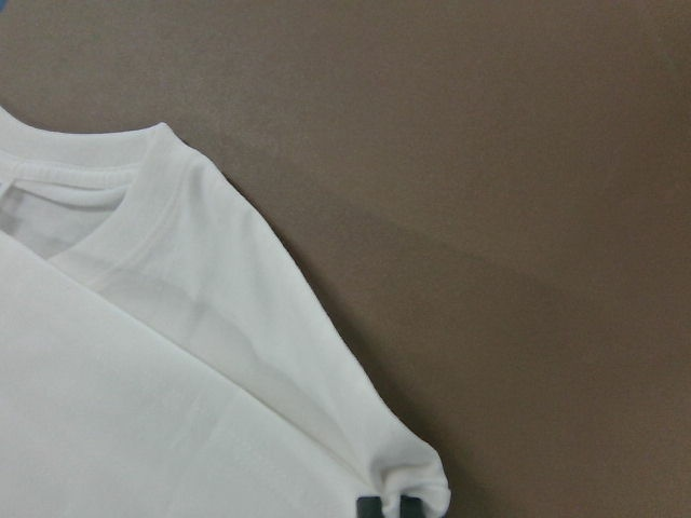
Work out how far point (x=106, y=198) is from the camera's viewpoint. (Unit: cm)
23.2 centimetres

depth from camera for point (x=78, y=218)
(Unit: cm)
23.3 centimetres

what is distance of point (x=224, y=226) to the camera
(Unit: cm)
22.1 centimetres

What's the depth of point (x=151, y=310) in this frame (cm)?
22.1 centimetres

